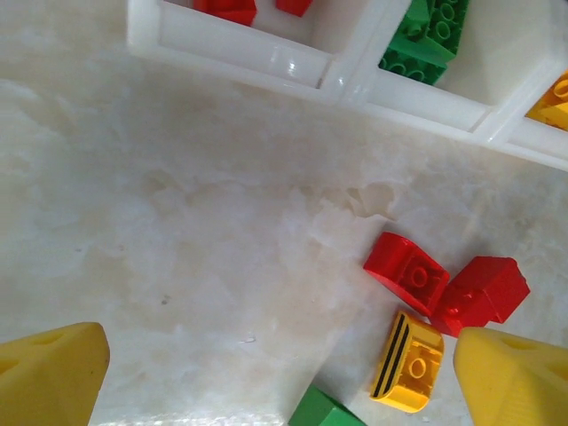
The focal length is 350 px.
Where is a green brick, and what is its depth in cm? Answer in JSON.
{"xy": [318, 408], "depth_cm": 20.8}
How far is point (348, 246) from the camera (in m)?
0.244
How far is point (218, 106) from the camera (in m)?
0.218
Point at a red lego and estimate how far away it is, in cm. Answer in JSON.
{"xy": [397, 262], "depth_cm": 23.3}
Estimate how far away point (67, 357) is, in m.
0.077
